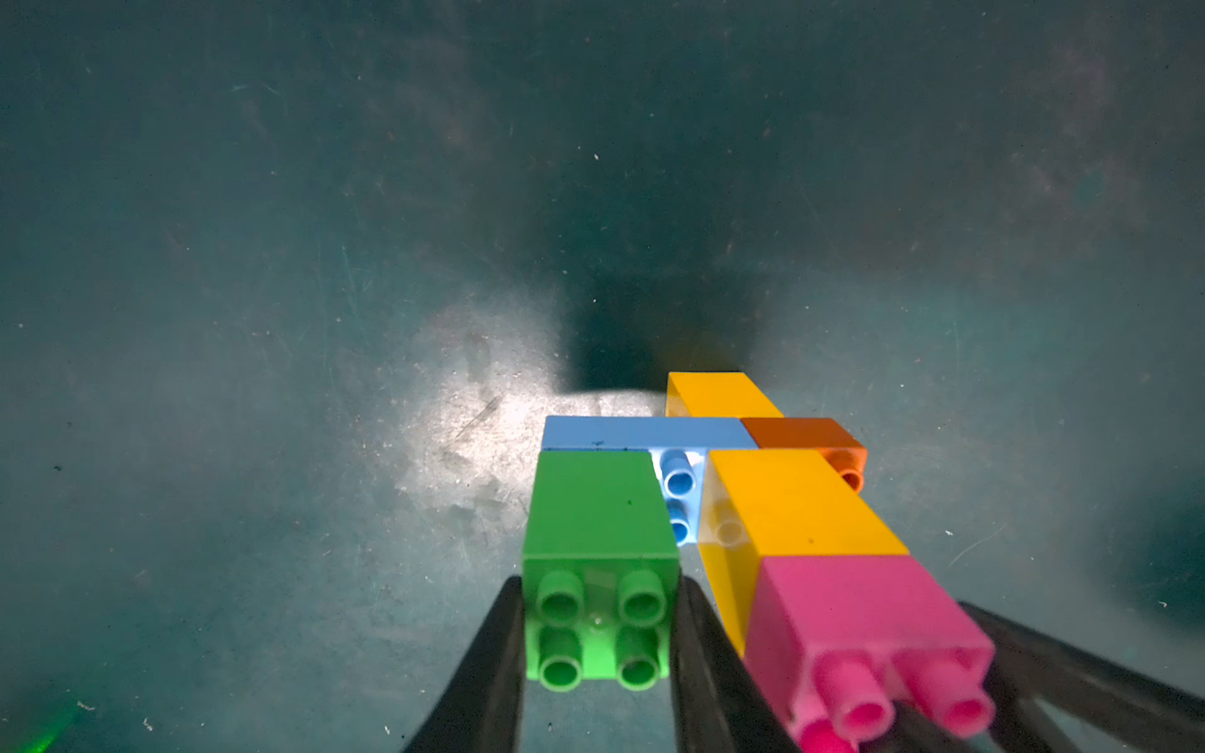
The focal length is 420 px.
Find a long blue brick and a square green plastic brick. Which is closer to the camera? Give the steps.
Long blue brick: pixel (675, 440), depth ≈ 12.1 cm
Square green plastic brick: pixel (600, 547), depth ≈ 8.4 cm
Comparison: 8.4 < 12.1
Closer: square green plastic brick
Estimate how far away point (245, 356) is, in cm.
15.7
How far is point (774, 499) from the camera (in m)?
0.098
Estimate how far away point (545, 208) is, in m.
0.147
